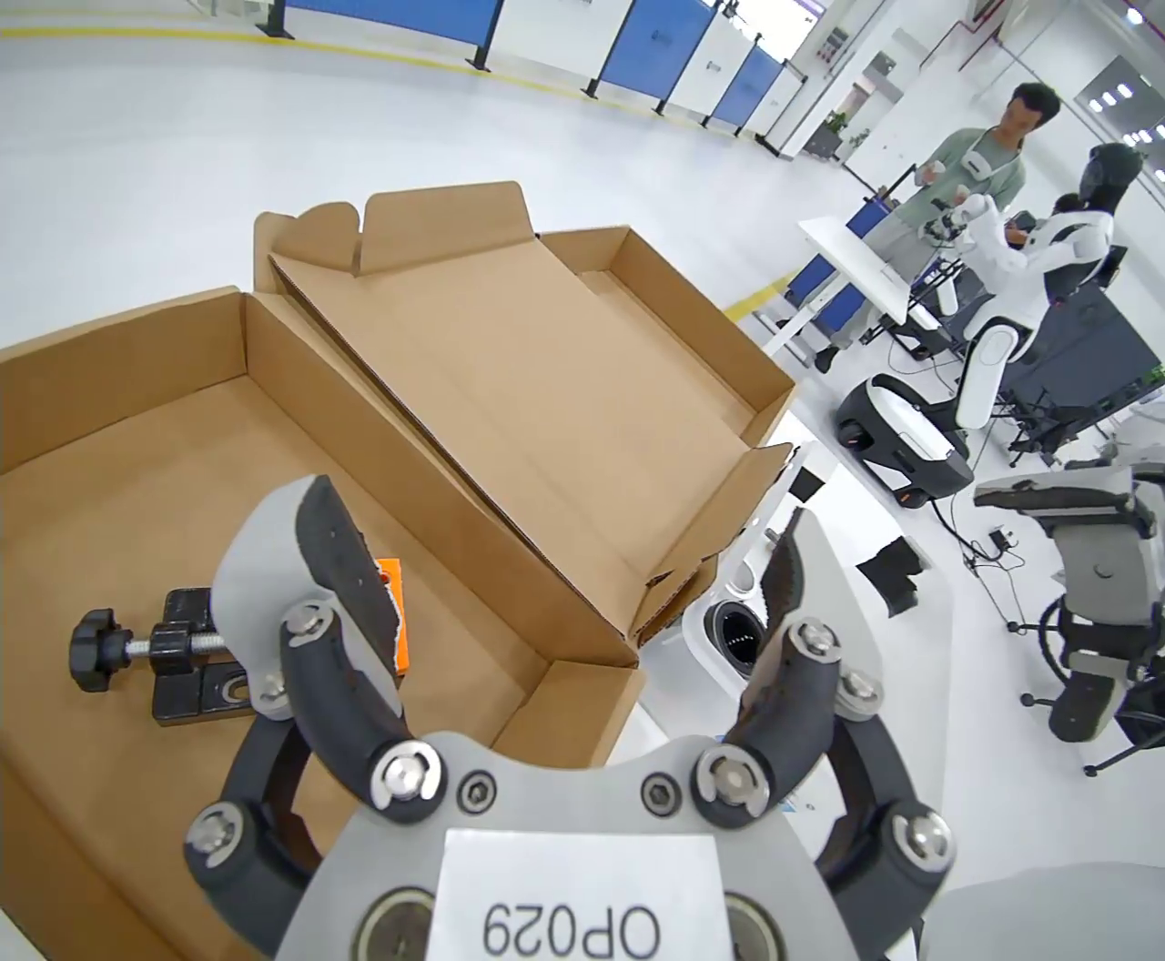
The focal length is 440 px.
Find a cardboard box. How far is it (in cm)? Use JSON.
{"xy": [608, 415], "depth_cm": 35.7}
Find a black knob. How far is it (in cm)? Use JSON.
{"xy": [98, 642], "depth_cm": 16.3}
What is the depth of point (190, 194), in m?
1.256
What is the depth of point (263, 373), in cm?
28.0
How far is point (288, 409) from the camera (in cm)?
28.6
